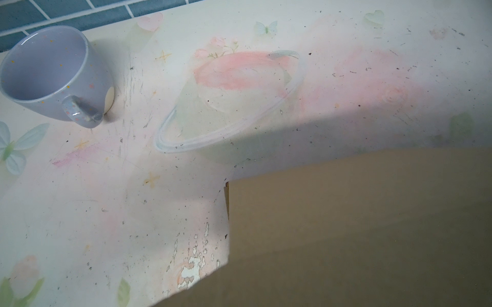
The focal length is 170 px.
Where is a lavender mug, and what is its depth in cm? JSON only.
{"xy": [55, 77], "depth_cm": 27.1}
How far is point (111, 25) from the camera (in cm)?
35.4
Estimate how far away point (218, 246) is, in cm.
22.1
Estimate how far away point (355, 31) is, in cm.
31.0
